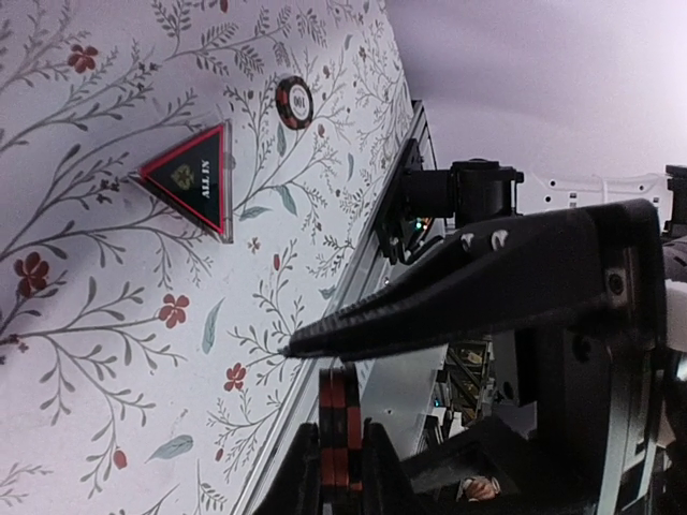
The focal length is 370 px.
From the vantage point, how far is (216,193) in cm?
18.1

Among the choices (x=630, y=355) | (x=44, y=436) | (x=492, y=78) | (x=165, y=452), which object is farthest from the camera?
(x=492, y=78)

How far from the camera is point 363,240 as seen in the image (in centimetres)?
36.8

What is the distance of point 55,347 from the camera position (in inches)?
4.25

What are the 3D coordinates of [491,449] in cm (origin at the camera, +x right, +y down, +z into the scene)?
(5.5, 7.2, 11.3)

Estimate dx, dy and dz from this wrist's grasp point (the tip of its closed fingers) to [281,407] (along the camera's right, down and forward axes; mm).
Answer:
(-42, 59, 151)

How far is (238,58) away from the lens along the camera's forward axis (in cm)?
19.4

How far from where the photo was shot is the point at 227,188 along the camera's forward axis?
0.187 metres

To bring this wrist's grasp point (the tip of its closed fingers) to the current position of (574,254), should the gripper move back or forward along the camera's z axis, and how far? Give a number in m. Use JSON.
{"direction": "back", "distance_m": 0.023}

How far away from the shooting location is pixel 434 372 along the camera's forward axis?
2.357 feet

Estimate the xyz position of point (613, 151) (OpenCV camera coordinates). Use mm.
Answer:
(488, -180, 512)

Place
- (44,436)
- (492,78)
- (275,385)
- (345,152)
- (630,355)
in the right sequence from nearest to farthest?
1. (630,355)
2. (44,436)
3. (275,385)
4. (345,152)
5. (492,78)

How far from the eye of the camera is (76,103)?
0.111 metres

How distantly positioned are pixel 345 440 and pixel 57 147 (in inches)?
5.51

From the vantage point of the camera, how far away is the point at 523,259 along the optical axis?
0.074 meters

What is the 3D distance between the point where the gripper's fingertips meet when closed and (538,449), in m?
0.074

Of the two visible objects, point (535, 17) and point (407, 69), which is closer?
point (535, 17)

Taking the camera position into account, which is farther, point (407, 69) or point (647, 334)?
point (407, 69)

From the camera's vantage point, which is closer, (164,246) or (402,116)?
(164,246)

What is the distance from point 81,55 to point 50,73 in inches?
0.64

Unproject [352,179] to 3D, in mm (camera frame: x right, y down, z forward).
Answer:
(12, -69, 341)

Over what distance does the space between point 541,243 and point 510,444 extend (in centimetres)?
8.5

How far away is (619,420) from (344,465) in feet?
0.242

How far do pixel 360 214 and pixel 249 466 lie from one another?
0.247m

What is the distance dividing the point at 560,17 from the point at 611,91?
0.488 ft

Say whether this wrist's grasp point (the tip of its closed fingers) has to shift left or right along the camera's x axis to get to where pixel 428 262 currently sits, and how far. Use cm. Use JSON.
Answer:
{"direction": "right", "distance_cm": 2.8}

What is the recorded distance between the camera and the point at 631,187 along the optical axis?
311 millimetres
